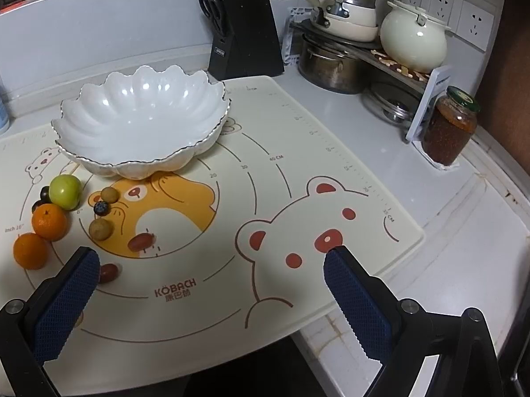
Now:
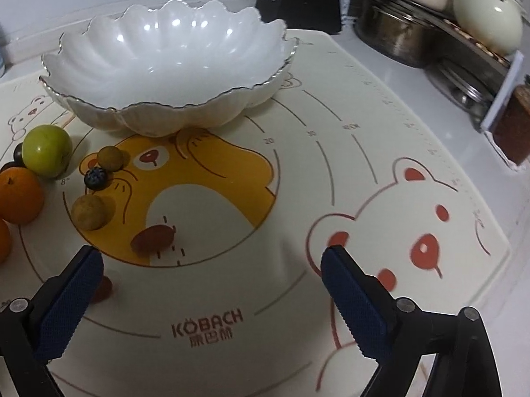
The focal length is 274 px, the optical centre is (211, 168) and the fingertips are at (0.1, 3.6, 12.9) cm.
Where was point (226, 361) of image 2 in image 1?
[187, 309]
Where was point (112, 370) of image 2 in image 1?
[117, 320]
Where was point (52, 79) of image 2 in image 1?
[63, 141]
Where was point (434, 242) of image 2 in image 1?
[338, 234]
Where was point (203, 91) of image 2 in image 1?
[168, 143]
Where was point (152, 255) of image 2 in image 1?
[140, 251]
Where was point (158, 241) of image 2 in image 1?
[144, 243]
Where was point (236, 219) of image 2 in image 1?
[191, 227]
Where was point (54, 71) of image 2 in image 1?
[63, 134]
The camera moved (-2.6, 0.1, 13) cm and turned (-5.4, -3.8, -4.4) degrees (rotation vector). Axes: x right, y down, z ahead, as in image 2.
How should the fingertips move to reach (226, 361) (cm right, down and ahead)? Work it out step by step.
In image 1: (187, 309)
Lens distortion: too large to triangulate
Depth by eye ≈ 13.4 cm
Right of the camera ≈ 0.9 cm
Down from the camera ≈ 11.6 cm
Offset = (right, down, depth) − fingertips = (0.9, 11.6, 13.4) − (0.1, 3.6, 12.9) = (0.8, 8.0, 0.5) cm
Would closing now pinch that exact spot? no
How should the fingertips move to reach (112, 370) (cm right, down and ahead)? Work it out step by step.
In image 1: (117, 320)
Lens distortion: too large to triangulate
Depth by eye ≈ 12.7 cm
Right of the camera ≈ -6.1 cm
Down from the camera ≈ 12.5 cm
Offset = (right, down, depth) − fingertips = (-6.1, 12.5, 12.7) − (0.1, 3.6, 12.9) = (-6.2, 8.9, -0.2) cm
Would closing now pinch that exact spot? no
